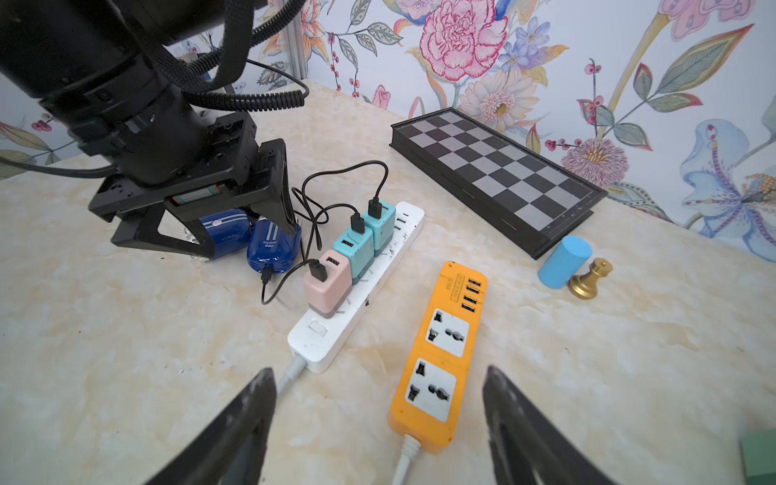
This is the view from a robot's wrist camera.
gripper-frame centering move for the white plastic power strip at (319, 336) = 2 in left / 4 in down
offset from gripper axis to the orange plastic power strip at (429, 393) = 2 in right / 4 in down
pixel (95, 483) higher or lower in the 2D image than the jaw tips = lower
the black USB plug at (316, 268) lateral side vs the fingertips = left
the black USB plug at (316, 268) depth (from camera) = 9 in
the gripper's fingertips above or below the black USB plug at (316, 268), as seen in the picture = below
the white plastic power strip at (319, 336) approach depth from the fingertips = 5 in
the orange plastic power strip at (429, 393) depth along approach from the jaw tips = 3 in
